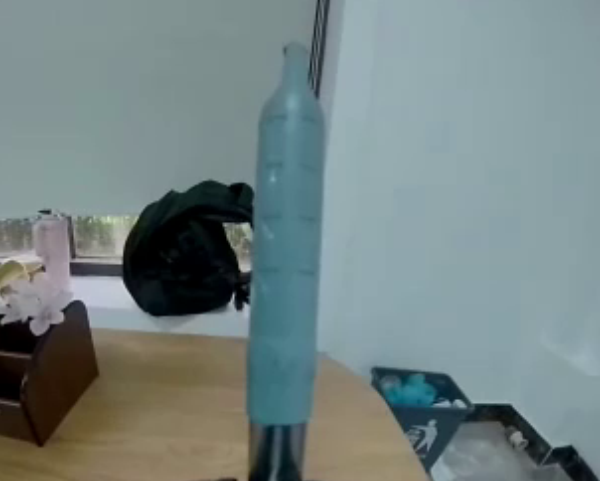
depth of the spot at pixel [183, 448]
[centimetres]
About 25.0 centimetres from the camera.
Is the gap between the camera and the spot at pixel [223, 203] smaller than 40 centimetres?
no
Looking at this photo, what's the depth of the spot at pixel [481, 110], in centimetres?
Depth: 79.9 centimetres.
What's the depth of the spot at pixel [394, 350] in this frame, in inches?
Roughly 34.3 inches.
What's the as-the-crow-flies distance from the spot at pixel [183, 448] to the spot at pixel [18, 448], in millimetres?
194 millimetres
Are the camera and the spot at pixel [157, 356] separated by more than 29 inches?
no
